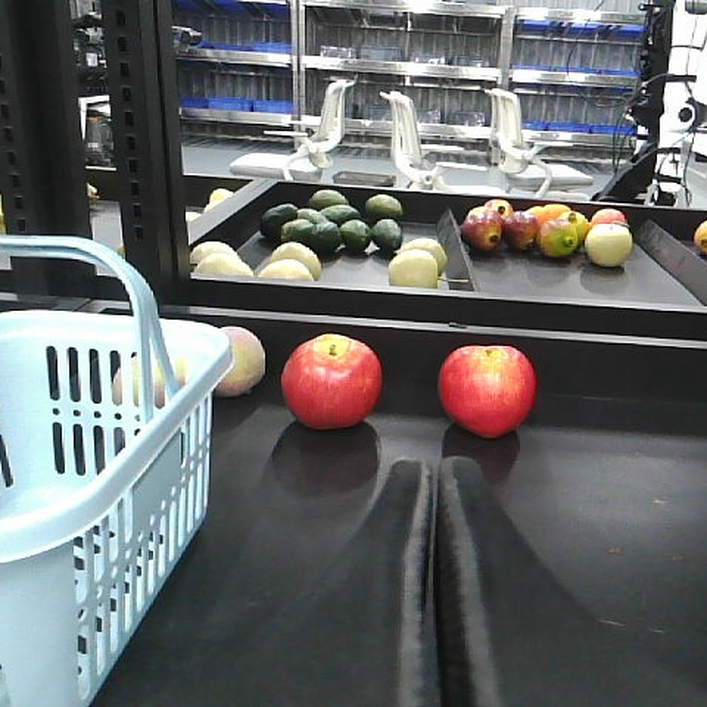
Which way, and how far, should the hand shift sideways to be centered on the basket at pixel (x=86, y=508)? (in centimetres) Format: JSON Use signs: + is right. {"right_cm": -15.7}
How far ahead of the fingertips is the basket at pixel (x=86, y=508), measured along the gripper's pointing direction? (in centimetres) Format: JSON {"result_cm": 18.6}
